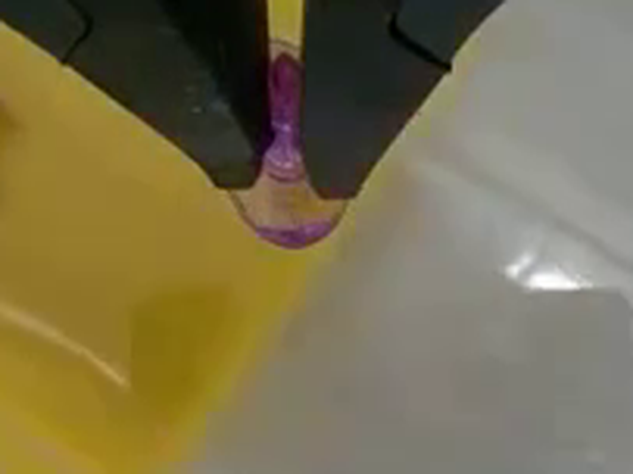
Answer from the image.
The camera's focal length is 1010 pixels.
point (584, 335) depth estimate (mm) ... 204
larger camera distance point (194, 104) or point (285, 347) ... point (285, 347)
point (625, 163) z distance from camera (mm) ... 213
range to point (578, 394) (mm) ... 201
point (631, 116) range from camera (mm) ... 215
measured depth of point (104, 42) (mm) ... 75
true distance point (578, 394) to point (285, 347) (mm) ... 60
